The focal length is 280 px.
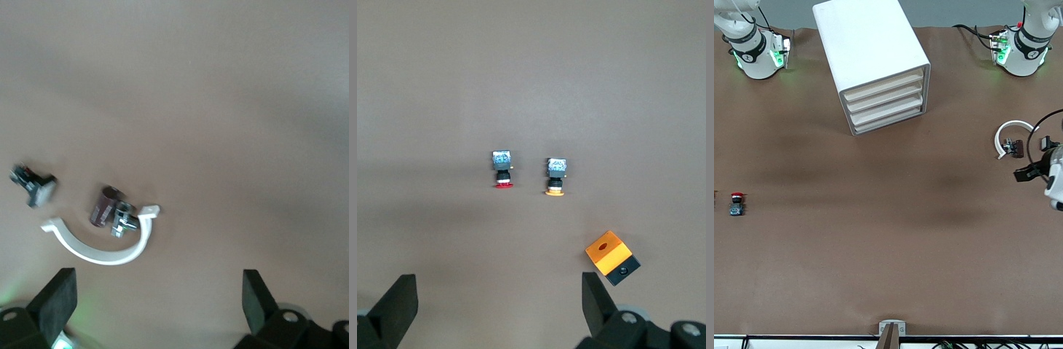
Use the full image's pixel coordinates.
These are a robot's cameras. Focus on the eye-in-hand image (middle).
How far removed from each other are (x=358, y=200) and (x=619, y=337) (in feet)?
2.059

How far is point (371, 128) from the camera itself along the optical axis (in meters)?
0.561

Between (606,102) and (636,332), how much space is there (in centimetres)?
54.5

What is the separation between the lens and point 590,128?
595 mm

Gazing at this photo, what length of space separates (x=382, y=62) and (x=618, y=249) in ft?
1.964

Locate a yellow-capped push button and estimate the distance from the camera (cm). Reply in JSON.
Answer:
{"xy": [555, 178], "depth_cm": 58.9}

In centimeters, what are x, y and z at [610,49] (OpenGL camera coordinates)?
(16.0, 25.4, -57.5)

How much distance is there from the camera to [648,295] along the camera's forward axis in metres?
0.661

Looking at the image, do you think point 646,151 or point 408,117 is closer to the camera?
point 408,117

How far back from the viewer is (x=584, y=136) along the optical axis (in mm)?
597

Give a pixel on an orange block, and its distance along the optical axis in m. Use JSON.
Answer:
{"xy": [610, 257], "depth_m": 0.561}

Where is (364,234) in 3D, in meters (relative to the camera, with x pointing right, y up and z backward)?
(-0.364, -0.131, -0.590)

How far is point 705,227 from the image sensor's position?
25.47 inches

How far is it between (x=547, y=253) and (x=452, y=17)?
0.527m

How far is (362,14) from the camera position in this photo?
529 mm

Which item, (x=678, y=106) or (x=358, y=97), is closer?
(x=358, y=97)

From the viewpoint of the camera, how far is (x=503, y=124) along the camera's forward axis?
0.580 m

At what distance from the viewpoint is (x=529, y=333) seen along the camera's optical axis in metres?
0.655

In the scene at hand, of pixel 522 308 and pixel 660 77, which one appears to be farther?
pixel 522 308
